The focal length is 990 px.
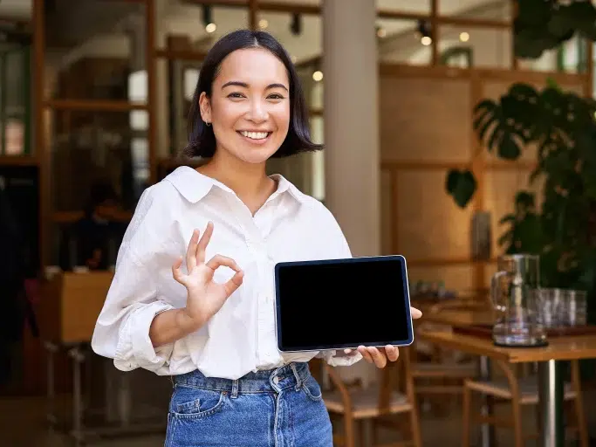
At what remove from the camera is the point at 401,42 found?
8.56 metres

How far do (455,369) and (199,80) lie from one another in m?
4.33

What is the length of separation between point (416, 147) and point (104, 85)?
8.90 feet

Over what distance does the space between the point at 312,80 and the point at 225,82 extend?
21.0 feet

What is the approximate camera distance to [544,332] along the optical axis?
4.02 m

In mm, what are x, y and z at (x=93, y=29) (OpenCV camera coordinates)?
(-1684, -1601, 8157)

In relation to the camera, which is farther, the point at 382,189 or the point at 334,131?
the point at 382,189

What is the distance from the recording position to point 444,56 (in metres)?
8.77

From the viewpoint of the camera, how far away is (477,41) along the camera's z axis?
8.93 m

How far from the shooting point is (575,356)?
3636 millimetres

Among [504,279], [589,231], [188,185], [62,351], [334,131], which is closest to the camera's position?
[188,185]

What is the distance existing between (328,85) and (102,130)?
97.4 inches

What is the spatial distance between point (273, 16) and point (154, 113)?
1.31 meters

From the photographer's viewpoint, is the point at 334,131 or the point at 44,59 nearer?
the point at 334,131

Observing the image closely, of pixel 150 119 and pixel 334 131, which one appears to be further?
pixel 150 119

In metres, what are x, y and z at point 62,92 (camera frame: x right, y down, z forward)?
(-1.93, -1.07, 8.09)

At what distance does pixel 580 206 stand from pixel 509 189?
11.9 ft

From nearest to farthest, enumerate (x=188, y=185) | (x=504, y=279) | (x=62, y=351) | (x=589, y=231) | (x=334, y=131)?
(x=188, y=185) < (x=504, y=279) < (x=589, y=231) < (x=334, y=131) < (x=62, y=351)

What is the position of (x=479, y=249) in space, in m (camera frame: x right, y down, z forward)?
(1.50, 0.21, 8.16)

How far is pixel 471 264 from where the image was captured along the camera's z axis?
8.78 metres

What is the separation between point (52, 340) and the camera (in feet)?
22.4

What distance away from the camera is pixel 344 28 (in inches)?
255

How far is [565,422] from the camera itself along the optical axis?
525 cm
